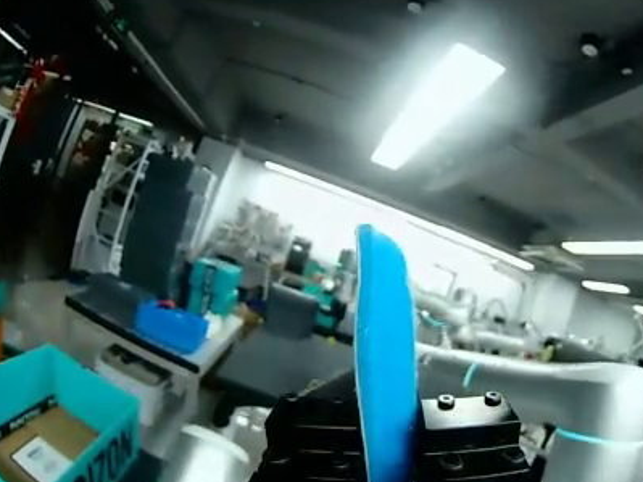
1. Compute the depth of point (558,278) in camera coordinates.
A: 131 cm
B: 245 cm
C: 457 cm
C: 457 cm
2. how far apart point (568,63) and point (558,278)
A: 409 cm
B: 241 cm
A: 409 cm
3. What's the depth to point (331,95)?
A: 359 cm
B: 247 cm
A: 359 cm
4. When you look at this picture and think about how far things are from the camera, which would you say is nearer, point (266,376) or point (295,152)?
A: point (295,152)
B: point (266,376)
B: point (266,376)
